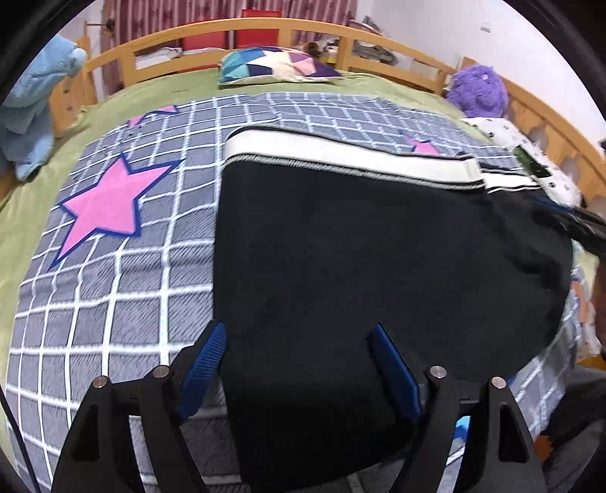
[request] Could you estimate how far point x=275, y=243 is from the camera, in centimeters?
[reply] The depth is 13.7 centimeters.
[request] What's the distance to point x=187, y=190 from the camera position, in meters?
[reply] Roughly 0.193 meters from the viewpoint.
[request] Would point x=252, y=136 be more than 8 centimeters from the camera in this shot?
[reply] Yes.
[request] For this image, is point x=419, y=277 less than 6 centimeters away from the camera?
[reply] No.
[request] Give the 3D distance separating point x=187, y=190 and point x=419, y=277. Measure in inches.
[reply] Looks like 8.1 inches.
